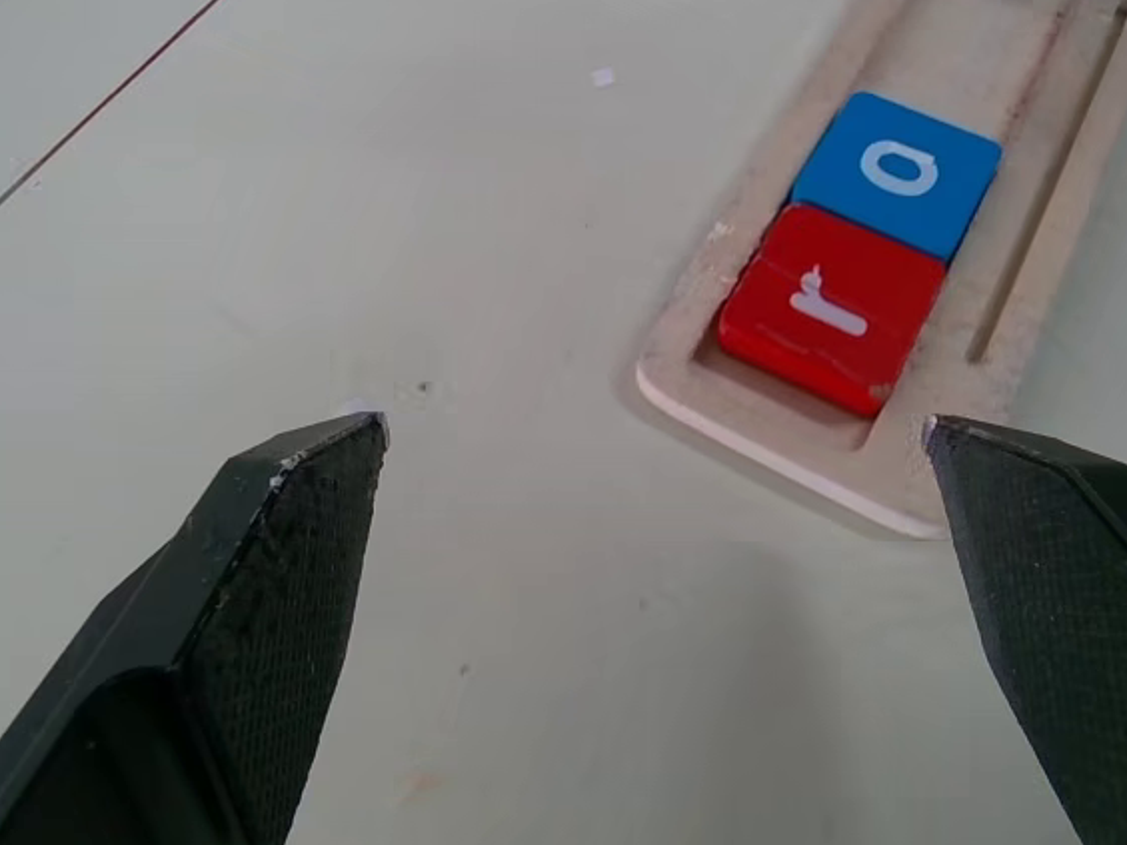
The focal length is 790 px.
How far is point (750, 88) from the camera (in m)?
0.17
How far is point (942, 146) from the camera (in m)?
0.15
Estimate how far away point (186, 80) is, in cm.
18.0
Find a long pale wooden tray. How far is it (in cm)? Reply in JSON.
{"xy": [1010, 20], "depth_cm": 17.1}
